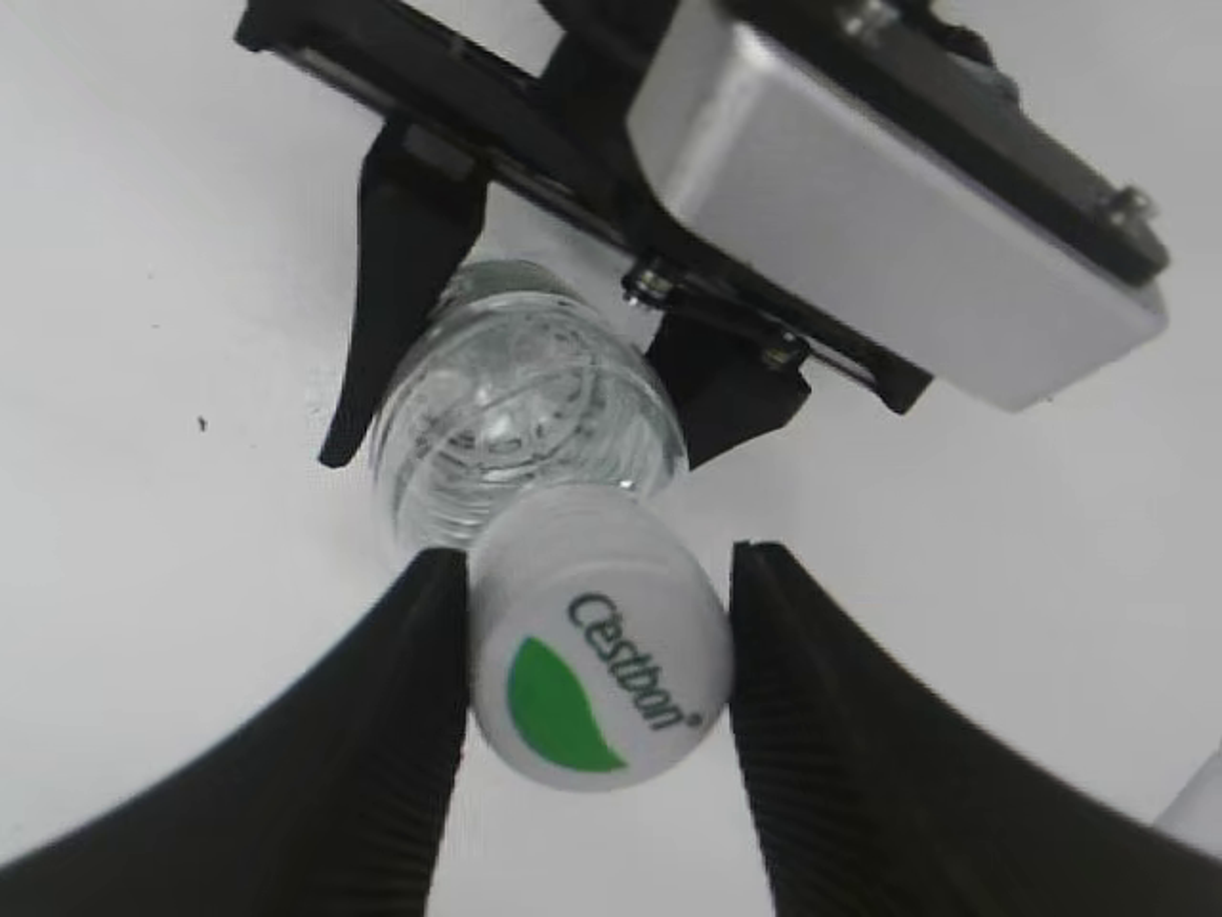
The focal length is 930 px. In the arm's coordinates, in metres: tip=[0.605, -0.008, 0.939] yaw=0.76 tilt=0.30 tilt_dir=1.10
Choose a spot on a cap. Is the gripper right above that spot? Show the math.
Cap: at (596, 665)
Where the gripper would land: (606, 620)
Offset right in the image ≈ -0.006 m
Offset up in the image ≈ 0.006 m, after correcting for the viewing angle (in raw pixels, the point is below the landing spot)
Image right, in the arm's axes = (cos(yaw), sin(yaw)) = (cos(0.76), sin(0.76)) = (0.725, 0.689)
Image up, in the arm's axes = (-sin(yaw), cos(yaw)) = (-0.689, 0.725)
Move = offset right · image right + offset up · image up = -0.006 · (0.725, 0.689) + 0.006 · (-0.689, 0.725) = (-0.008, 0.000) m
Target = tip + move = (0.605, -0.008) + (-0.008, 0.000) = (0.597, -0.008) m
Distance to move = √((-0.008)² + 0.000²) = 0.008 m
Lined up (within 0.02 m)? 0.008 < 0.02, so yes
